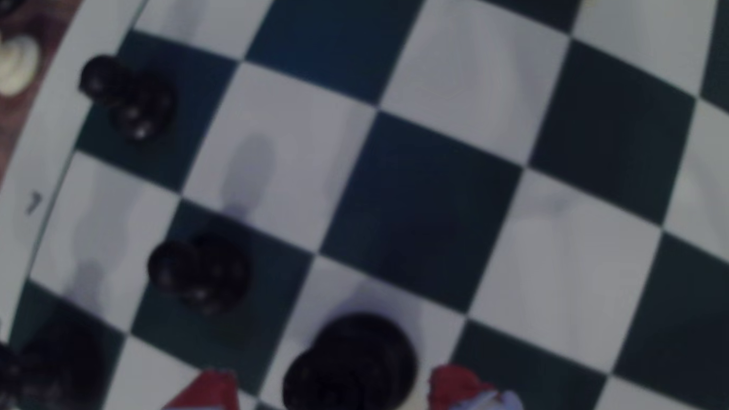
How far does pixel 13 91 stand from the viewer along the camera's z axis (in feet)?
0.54

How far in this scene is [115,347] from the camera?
0.495ft

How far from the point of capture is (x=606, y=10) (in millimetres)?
152

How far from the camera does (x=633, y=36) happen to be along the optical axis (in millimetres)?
150

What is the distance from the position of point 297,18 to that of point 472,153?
0.06 m

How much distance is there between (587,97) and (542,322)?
55 millimetres

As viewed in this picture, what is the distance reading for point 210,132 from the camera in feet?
0.51

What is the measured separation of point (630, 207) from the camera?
14.4cm

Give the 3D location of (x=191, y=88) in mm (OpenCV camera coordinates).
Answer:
(-43, -30, 159)

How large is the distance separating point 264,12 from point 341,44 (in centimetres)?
2.3

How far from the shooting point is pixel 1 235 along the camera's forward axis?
15.9cm

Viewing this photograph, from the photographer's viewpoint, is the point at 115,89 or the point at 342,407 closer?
the point at 342,407

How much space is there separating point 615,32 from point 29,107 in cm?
16.1

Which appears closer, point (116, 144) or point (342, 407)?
point (342, 407)

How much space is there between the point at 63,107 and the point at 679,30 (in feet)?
0.55

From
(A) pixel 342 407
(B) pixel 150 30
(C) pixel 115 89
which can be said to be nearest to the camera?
(A) pixel 342 407

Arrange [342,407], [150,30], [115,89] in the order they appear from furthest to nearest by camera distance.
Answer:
[150,30]
[115,89]
[342,407]

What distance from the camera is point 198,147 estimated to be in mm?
156

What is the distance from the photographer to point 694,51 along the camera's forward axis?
148 millimetres

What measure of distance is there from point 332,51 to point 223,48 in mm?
28

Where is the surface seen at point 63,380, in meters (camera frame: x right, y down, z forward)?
(-0.071, 0.040, 0.136)

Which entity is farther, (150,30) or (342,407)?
(150,30)

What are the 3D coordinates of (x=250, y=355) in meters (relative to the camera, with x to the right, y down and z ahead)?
(-0.026, 0.035, 0.147)
